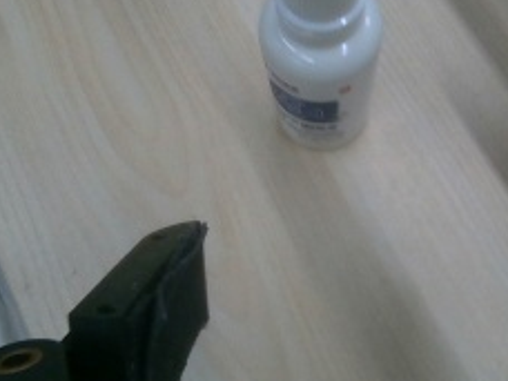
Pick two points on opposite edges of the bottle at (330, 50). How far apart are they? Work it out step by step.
Physical span: about 3.0 cm
Opposite edges: (261, 50), (377, 50)
Span in the image = 377 - 261 = 116 px
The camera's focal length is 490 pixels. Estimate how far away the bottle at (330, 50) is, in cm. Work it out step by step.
Depth = focal length * physical span / span in the image = 490 * 3.0 / 116 = 12.7 cm
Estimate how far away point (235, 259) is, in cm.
15.7
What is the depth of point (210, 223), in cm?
16.0
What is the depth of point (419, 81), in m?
0.169
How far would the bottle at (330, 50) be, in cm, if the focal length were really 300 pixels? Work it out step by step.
Depth = focal length * physical span / span in the image = 300 * 3.0 / 116 = 7.8 cm
